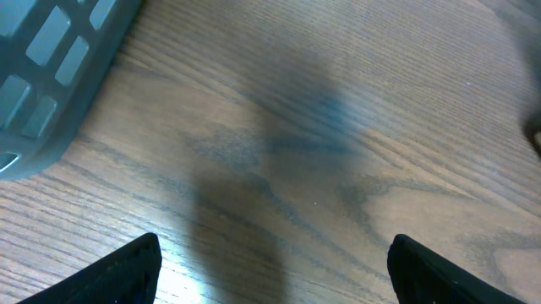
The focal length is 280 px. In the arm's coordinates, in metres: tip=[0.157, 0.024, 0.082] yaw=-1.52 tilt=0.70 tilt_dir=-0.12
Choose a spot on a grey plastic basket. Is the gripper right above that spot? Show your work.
Grey plastic basket: pixel (61, 34)
Where the gripper would land: (250, 233)
Error right in the picture ≈ -0.099 m
Error up in the picture ≈ 0.096 m
Picture right, in the arm's axes = (cos(yaw), sin(yaw)) = (cos(-1.52), sin(-1.52)) = (0.051, -0.999)
Picture up, in the arm's axes = (-sin(yaw), cos(yaw)) = (0.999, 0.051)
Move = error right × picture right + error up × picture up = -0.099 × (0.051, -0.999) + 0.096 × (0.999, 0.051) = (0.091, 0.104) m
Target = tip + move = (0.157, 0.024) + (0.091, 0.104) = (0.248, 0.128) m
Length of the move = √(0.091² + 0.104²) = 0.138 m
Lined up (within 0.02 m)? 0.138 ≥ 0.02, so no
